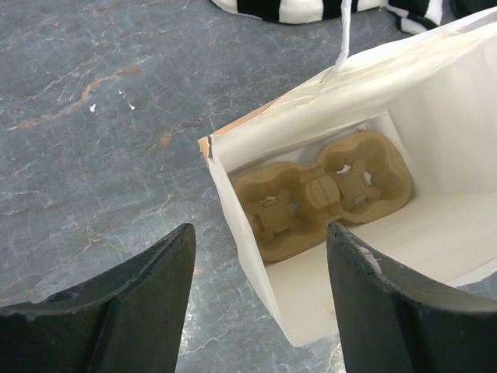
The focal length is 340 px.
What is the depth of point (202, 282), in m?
0.412
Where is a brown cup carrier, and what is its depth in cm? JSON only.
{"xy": [354, 188], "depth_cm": 42.4}
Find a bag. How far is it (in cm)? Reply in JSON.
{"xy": [470, 90], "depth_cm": 26.0}
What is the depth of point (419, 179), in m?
0.391
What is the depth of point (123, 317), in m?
0.072
